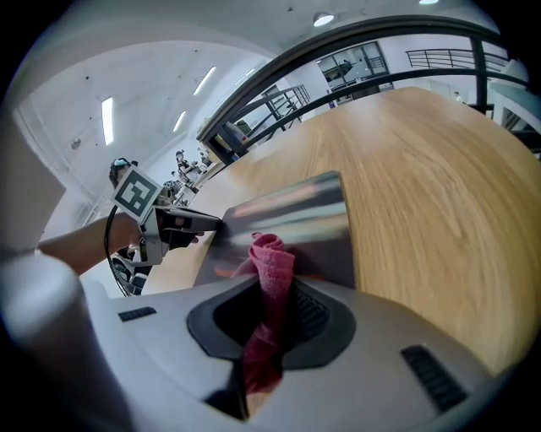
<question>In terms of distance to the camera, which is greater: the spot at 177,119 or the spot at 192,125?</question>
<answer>spot at 192,125</answer>
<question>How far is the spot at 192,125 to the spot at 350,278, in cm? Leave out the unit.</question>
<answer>688.3</answer>
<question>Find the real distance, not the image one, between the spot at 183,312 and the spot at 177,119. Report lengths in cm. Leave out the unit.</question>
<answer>677.1</answer>
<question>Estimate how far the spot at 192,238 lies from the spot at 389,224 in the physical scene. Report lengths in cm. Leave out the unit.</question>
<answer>30.3</answer>
